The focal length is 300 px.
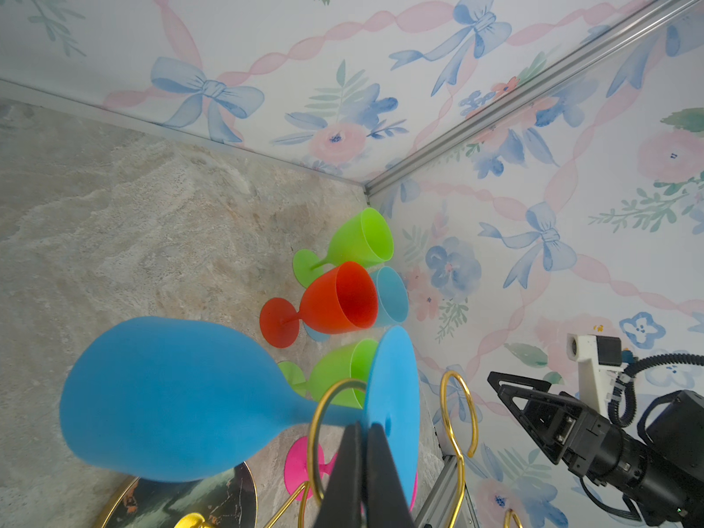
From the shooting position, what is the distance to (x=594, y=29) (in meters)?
0.518

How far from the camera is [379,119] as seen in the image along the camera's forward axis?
58.4cm

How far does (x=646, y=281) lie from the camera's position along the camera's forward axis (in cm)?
52.4

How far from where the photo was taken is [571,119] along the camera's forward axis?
58.6 cm

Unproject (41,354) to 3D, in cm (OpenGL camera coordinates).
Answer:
(-27.5, -7.6, -27.2)

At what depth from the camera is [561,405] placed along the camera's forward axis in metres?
0.315

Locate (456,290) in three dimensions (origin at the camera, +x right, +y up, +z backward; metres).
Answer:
(0.266, -0.064, -0.738)

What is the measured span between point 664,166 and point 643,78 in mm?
155

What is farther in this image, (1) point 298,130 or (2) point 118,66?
(1) point 298,130

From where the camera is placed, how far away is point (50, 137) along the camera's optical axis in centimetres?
32.5

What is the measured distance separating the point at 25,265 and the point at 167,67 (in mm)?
249

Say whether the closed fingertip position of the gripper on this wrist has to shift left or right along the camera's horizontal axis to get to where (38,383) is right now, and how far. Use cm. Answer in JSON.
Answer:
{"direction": "left", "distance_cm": 27.6}

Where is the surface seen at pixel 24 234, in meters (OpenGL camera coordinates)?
(-0.304, 0.026, -0.288)

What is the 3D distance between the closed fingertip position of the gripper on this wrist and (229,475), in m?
0.327

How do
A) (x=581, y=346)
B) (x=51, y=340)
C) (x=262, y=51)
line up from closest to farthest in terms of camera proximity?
1. (x=51, y=340)
2. (x=581, y=346)
3. (x=262, y=51)

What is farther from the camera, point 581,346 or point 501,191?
point 501,191

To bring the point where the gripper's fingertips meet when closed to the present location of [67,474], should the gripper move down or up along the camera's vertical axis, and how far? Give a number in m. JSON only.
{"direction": "down", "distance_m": 0.118}

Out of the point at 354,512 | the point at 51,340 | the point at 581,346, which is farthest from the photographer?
the point at 581,346

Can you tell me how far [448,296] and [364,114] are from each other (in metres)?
0.452

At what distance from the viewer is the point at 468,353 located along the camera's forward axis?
724 mm

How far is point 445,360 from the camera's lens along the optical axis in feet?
2.496

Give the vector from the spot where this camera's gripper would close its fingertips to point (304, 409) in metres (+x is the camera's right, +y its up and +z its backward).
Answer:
(-0.022, -0.001, -0.020)

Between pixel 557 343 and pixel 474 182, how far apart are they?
1.252 feet

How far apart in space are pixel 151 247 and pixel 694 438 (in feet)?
2.003

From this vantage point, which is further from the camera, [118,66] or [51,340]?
[118,66]

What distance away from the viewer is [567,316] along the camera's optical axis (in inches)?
23.51

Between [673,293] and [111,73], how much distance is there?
2.938ft
